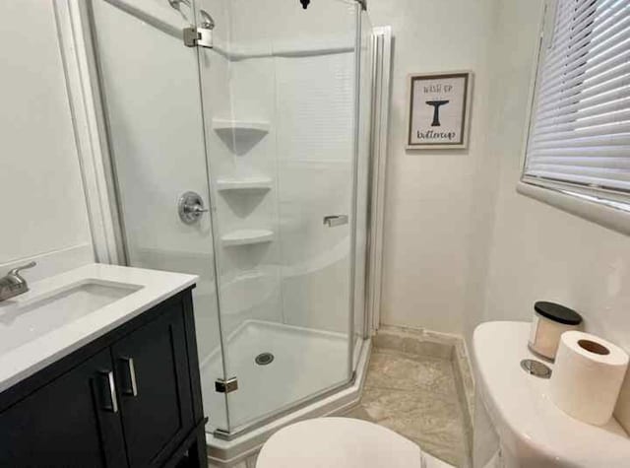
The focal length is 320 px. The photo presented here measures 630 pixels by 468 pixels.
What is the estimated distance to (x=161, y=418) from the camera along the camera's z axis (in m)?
0.98

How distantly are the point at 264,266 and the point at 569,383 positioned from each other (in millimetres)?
1771

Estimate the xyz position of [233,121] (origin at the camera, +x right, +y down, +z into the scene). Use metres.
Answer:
(-0.48, -0.66, 1.91)

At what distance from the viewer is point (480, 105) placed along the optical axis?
5.78 ft

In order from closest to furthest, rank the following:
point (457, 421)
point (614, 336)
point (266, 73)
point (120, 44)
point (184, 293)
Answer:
1. point (614, 336)
2. point (184, 293)
3. point (120, 44)
4. point (457, 421)
5. point (266, 73)

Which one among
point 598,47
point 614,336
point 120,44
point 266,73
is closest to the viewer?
point 614,336

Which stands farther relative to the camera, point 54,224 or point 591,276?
point 54,224

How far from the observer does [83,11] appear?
1.10 metres

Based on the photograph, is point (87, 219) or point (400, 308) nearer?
point (87, 219)

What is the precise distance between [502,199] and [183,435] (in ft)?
4.94

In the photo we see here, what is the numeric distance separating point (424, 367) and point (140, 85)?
2.11 metres

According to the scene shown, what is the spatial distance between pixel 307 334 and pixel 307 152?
1.16 m

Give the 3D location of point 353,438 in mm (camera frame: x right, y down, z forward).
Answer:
(111, 584, 922)

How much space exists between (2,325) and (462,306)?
2.13m

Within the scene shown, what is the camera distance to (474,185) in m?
1.84

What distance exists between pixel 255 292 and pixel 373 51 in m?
1.59

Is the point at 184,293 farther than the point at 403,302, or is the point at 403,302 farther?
the point at 403,302

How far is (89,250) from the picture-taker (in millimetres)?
1200

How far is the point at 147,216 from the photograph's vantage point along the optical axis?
4.69ft

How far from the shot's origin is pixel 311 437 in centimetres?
92

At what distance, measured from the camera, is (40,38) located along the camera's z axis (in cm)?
102

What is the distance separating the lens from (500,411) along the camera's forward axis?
0.56m

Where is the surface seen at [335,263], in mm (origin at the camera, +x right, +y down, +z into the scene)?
(123, 179, 1962)
